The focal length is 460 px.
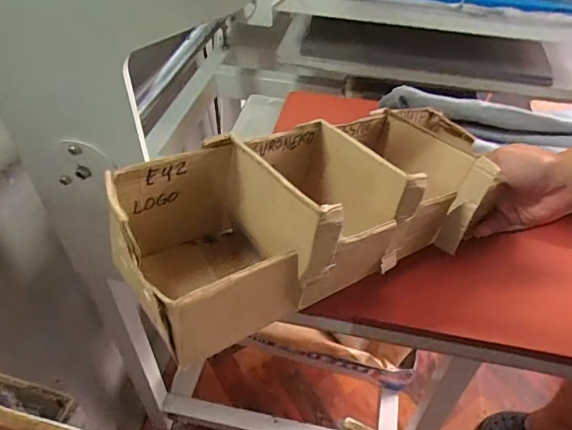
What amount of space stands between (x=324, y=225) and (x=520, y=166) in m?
0.277

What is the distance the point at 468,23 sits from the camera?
28.61 inches

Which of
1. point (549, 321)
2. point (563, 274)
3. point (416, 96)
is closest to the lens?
point (549, 321)

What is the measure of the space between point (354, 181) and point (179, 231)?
0.147 meters

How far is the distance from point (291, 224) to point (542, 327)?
28.7 centimetres

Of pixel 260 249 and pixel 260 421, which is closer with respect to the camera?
pixel 260 249

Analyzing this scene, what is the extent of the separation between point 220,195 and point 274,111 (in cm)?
39.0

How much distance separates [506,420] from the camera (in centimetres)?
117.7

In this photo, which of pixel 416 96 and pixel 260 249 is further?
pixel 416 96

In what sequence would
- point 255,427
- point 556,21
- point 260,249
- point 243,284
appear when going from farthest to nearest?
point 255,427 → point 556,21 → point 260,249 → point 243,284

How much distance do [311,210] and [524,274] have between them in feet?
1.031

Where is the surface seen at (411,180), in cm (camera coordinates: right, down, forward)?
(9.5, -2.6, 35.1)

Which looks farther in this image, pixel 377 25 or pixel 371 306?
pixel 377 25

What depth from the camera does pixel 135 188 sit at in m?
0.322

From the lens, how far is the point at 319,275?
12.98 inches

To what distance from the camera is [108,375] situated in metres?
0.993

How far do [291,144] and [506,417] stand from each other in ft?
3.688

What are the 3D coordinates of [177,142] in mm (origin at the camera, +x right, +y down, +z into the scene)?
(-222, -149, 959)

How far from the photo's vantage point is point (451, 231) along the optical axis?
0.432m

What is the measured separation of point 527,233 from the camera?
526 millimetres

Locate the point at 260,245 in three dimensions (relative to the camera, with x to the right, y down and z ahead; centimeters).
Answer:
(-2.0, 2.4, 36.4)

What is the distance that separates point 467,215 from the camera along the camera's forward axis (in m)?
0.420

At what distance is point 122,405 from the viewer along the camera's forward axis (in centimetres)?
103.5
